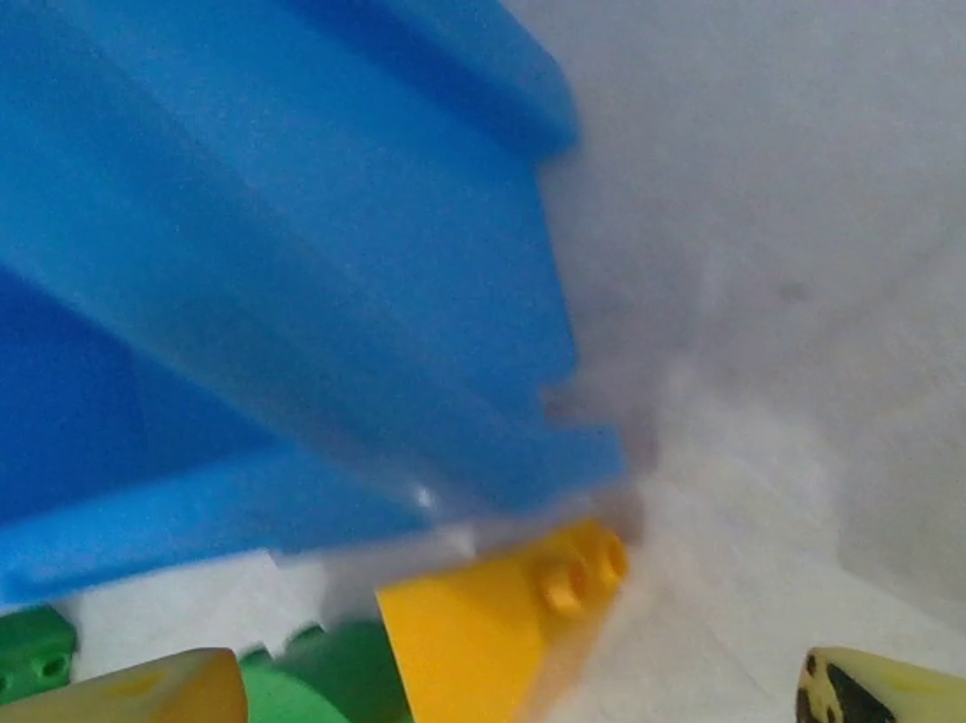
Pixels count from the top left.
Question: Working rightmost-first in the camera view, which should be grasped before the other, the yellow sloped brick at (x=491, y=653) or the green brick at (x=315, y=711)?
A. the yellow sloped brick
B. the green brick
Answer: A

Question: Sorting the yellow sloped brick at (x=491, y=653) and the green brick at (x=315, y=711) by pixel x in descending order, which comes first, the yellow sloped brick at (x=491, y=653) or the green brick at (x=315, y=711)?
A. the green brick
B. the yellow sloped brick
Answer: B

